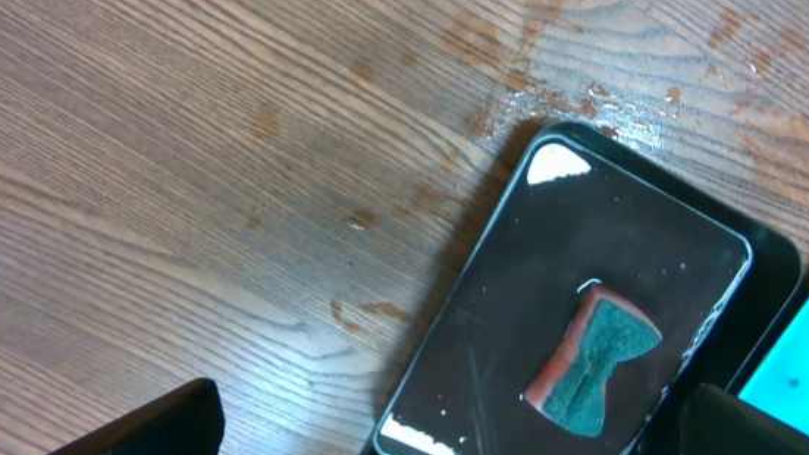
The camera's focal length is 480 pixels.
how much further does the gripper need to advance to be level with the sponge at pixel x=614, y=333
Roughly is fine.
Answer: About 0.19m
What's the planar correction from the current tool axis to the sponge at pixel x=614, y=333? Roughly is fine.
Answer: Right: 0.11m, then down: 0.13m
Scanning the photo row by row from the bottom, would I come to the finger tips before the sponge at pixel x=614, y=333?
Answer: Yes
